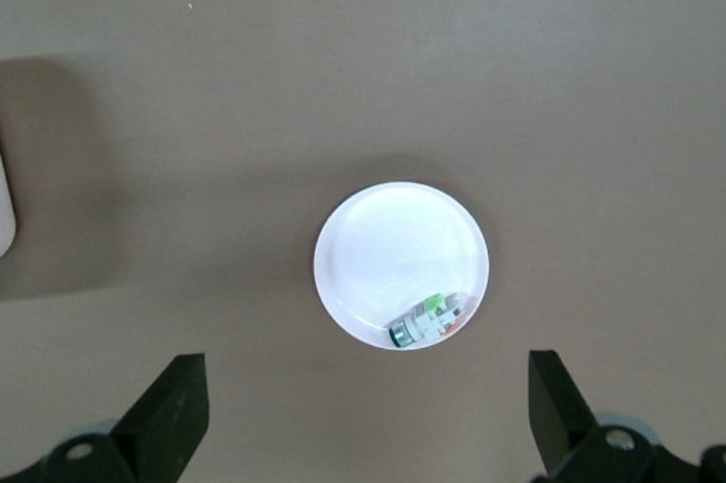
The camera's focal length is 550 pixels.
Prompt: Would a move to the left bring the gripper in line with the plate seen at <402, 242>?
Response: no

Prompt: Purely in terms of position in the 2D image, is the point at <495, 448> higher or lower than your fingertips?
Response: lower

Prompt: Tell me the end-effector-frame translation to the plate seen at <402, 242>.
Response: right by 0.5 in, down by 2.9 in and forward by 16.4 in

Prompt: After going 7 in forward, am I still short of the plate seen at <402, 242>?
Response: yes

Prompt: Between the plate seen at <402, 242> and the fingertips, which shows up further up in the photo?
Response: the plate seen at <402, 242>

